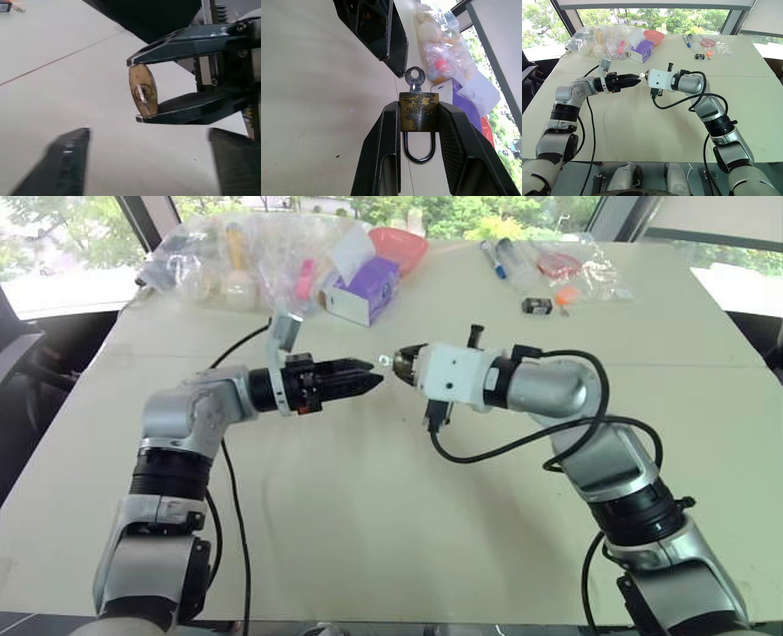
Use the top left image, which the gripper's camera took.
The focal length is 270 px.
deeper of the surface at 248,117 and the surface at 132,176 ... The surface at 132,176
the surface at 219,1 depth value ... 167 millimeters
depth of the surface at 209,57 ... 165 millimeters
the surface at 132,176 distance from the surface at 219,1 ... 183 millimeters
the surface at 256,51 distance to camera ... 145 millimeters
depth at the surface at 8,67 ... 318 millimeters
depth at the surface at 154,100 ... 115 millimeters
